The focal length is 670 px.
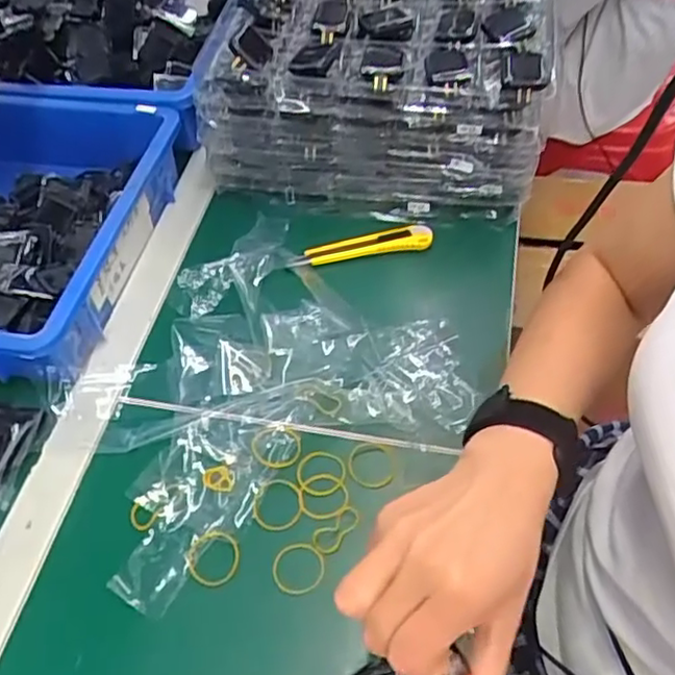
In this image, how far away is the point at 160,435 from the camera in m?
0.492

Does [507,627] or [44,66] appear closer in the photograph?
[507,627]

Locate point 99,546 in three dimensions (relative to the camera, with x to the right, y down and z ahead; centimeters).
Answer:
(-16.4, 14.3, 46.1)

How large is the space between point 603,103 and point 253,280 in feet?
2.422

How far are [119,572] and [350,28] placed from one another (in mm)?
492

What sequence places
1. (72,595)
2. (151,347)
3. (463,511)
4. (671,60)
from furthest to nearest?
(671,60) → (151,347) → (72,595) → (463,511)

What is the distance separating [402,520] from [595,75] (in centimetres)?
93.0

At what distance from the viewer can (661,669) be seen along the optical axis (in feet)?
1.313

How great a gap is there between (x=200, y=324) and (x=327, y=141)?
0.633 feet

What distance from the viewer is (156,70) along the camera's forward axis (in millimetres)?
673

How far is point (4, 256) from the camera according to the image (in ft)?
1.872

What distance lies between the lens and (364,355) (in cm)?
53.3

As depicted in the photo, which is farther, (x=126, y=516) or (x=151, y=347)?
(x=151, y=347)

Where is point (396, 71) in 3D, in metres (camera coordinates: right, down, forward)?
(0.049, -0.220, 0.555)

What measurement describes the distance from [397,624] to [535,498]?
0.096 metres

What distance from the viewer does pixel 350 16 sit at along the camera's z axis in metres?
0.625

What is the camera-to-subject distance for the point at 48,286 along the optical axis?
554 mm

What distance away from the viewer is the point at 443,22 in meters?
0.607

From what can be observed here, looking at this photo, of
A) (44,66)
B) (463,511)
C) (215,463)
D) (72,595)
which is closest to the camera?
(463,511)

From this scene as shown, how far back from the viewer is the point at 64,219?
59.8 centimetres

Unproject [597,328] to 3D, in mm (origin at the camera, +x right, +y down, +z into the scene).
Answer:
(171, -6, 443)

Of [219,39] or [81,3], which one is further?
[81,3]

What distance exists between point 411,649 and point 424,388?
23.6 centimetres
